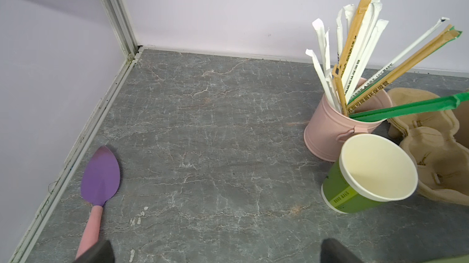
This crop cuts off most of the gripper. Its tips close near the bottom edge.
**How much lateral travel brings the tool tip in line with the pink cup near x=330, y=131? [millimeters] Tell me briefly.**
Roughly 198 millimetres right for the pink cup near x=330, y=131.

**Are the gripper fingertips closer than 690 millimetres to the purple scoop near x=100, y=176? (yes/no)**
yes

**How far forward must the end effector still travel before its fingertips draw level with the pink cup near x=330, y=131? [millimeters] Tell me briefly.**
I'd say 246 millimetres.

